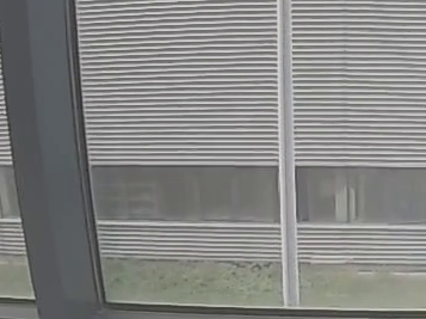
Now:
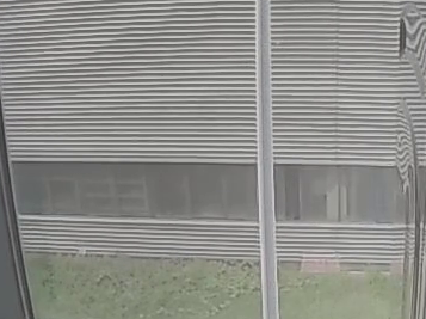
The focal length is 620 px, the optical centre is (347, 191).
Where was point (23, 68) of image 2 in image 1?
[105, 64]
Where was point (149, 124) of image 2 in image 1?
[224, 116]
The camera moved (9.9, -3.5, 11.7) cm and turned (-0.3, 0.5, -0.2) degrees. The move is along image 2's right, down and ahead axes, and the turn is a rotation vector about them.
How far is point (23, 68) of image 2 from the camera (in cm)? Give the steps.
In image 1: (105, 64)
Lens distortion: too large to triangulate
Estimated depth ≈ 101.6 cm
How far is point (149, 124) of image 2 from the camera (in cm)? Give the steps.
In image 1: (224, 116)
Lens distortion: too large to triangulate
Estimated depth ≈ 104.2 cm
